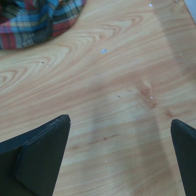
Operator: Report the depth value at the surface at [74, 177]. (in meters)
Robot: About 0.201 meters.
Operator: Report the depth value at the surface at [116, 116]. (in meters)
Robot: About 0.200 meters.
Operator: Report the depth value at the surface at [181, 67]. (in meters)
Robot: About 0.186 meters.
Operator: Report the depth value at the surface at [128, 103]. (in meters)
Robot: About 0.199 meters.
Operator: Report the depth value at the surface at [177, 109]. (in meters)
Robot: About 0.179 meters.
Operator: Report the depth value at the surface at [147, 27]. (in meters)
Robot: About 0.210 meters.
